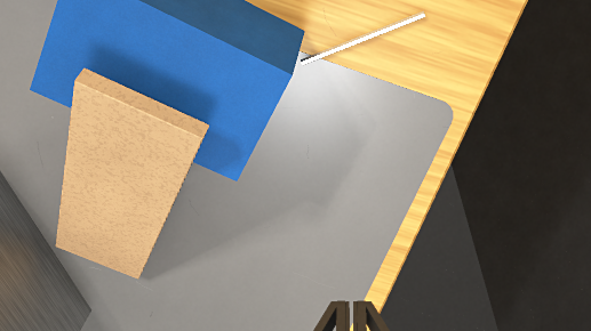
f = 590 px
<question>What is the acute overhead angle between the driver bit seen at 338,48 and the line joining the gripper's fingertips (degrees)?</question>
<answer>22</answer>
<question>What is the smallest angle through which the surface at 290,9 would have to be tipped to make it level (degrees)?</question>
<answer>0</answer>
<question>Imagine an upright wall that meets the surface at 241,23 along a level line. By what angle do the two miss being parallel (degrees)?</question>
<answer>0</answer>
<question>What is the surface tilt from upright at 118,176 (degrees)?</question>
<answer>64</answer>
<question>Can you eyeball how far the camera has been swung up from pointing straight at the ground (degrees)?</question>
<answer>31</answer>
